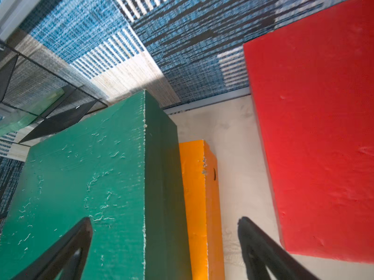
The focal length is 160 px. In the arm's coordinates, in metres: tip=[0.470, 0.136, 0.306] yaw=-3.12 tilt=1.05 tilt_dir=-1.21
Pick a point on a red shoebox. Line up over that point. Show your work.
Red shoebox: pixel (327, 145)
Spot straight below the gripper: (224, 229)
Gap right in the picture ≈ 0.144 m
Gap up in the picture ≈ 0.091 m
Picture right, in the arm's axes = (cos(yaw), sin(yaw)) = (cos(-3.12), sin(-3.12)) = (-1.000, -0.022)
Picture up, in the arm's axes = (-sin(yaw), cos(yaw)) = (0.022, -1.000)
Move = gap right × picture right + gap up × picture up = 0.144 × (-1.000, -0.022) + 0.091 × (0.022, -1.000) = (-0.142, -0.094) m
Target = tip + move = (0.470, 0.136) + (-0.142, -0.094) = (0.328, 0.042) m
Distance to move = √((-0.142)² + (-0.094)²) = 0.170 m
Already lined up (within 0.02 m)? 0.170 ≥ 0.02, so no
